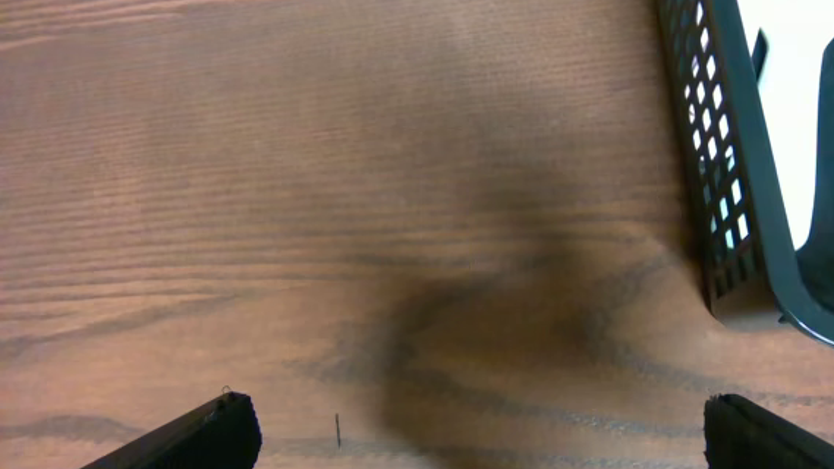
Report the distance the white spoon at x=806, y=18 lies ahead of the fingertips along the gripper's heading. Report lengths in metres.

Around 0.187 metres

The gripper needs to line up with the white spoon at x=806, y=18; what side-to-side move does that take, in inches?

6.4 inches right

